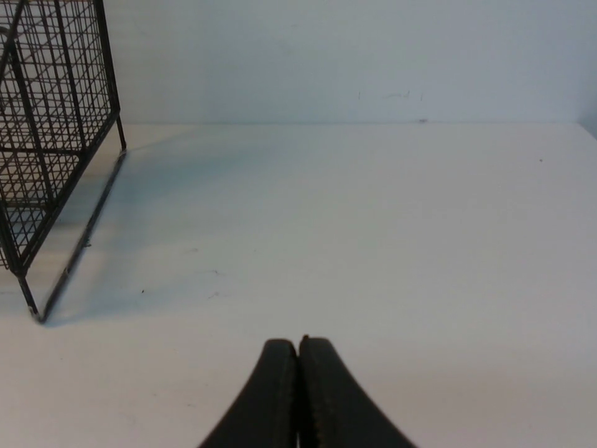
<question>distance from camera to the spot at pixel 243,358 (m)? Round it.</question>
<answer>The camera is 0.31 meters from the spot at pixel 243,358.</answer>
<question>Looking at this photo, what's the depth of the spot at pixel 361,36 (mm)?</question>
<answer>Estimated at 523 millimeters.</answer>
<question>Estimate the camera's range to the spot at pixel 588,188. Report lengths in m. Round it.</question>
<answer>Estimated at 0.47 meters.</answer>
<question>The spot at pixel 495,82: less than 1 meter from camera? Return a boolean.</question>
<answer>true</answer>
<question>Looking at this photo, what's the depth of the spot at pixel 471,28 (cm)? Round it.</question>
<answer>The depth is 52 centimeters.</answer>
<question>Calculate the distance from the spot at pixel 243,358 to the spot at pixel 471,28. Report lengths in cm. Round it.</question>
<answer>Around 38 centimeters, point to point.</answer>
